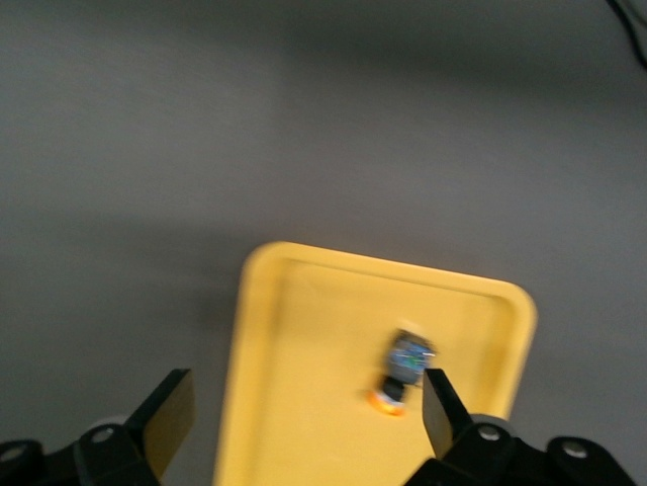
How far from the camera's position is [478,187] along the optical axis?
0.362m

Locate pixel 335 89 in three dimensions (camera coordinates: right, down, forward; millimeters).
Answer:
(8, -139, 352)

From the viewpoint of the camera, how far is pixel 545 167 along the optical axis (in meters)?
0.356

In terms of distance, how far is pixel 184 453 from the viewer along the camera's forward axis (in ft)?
1.404

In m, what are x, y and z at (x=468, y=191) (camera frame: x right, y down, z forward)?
(0.132, -0.049, 0.363)

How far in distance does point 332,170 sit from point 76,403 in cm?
37.3

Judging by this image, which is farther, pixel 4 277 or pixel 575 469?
pixel 4 277

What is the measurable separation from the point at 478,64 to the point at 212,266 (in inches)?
12.17

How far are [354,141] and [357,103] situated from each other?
3.3 centimetres

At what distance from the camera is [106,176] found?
1.231 feet

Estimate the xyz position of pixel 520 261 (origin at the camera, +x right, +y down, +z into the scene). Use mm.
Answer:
(185, 16, 372)

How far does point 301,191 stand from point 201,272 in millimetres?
129

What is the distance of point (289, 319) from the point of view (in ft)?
1.280

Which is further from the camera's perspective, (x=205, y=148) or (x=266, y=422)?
(x=266, y=422)

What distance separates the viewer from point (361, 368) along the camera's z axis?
15.66 inches

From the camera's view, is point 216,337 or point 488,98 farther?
point 216,337

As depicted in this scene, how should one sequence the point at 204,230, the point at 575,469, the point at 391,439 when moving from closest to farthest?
1. the point at 575,469
2. the point at 204,230
3. the point at 391,439

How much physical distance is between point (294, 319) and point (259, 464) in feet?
0.568

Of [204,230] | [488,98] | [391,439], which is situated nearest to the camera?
[488,98]

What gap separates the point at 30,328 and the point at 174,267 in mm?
174

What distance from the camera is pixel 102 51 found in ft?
1.162

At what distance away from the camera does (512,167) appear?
0.357 meters

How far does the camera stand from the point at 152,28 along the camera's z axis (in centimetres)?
34.9
